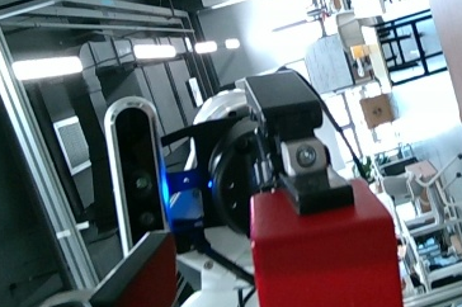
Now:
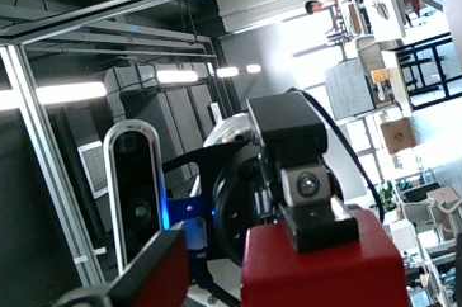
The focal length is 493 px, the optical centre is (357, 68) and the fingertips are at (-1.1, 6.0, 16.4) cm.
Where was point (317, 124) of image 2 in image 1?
[313, 102]
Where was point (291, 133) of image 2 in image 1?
[289, 110]
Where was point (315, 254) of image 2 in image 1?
[315, 216]
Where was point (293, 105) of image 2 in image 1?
[290, 84]
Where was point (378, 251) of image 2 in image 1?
[371, 213]
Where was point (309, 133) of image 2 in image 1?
[305, 110]
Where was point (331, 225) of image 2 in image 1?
[328, 191]
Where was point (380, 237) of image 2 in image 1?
[372, 202]
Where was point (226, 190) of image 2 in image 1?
[223, 163]
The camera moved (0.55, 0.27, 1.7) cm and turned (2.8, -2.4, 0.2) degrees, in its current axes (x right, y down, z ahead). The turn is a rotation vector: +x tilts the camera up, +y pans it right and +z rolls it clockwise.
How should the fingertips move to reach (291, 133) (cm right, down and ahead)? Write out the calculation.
Same point in image 1: (289, 110)
Lens distortion: small
With the camera's turn undone = (289, 110) rotated by (-2.8, 2.4, -0.2) degrees = (310, 134)
Parallax in x = 310 - 291 = 19 px
Pixels from centre = 310 - 357 = -47 px
Depth = (focal length * move right - pixels from centre * move ahead) / parallax = (493 * 0.55 - (-47) * 1.7) / 19 = (271.15 - (-79.9)) / 19 = 351.05 / 19 = 18.5 cm
Right of the camera = (x - centre x) * depth / focal length = (291 - 357) * 18.5 / 493 = -2.5 cm
Down from the camera = (y - centre y) * depth / focal length = (133 - 68) * 18.5 / 493 = 2.4 cm
Offset = (right, down, depth) - fingertips = (-2.5, 2.4, 18.5) - (-1.1, 6.0, 16.4) = (-1.4, -3.6, 2.1) cm
Between the fingers? no
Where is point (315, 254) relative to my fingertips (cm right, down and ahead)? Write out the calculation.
Same point in image 1: (315, 216)
Lens distortion: small
With the camera's turn undone = (315, 216) rotated by (-2.8, 2.4, -0.2) degrees = (336, 242)
Parallax in x = 336 - 315 = 21 px
Pixels from centre = 336 - 357 = -21 px
Depth = (focal length * move right - pixels from centre * move ahead) / parallax = (493 * 0.55 - (-21) * 1.7) / 21 = (271.15 - (-35.7)) / 21 = 306.85 / 21 = 14.6 cm
Right of the camera = (x - centre x) * depth / focal length = (315 - 357) * 14.6 / 493 = -1.2 cm
Down from the camera = (y - centre y) * depth / focal length = (254 - 68) * 14.6 / 493 = 5.5 cm
Offset = (right, down, depth) - fingertips = (-1.2, 5.5, 14.6) - (-1.1, 6.0, 16.4) = (-0.1, -0.5, -1.8) cm
Between the fingers? yes
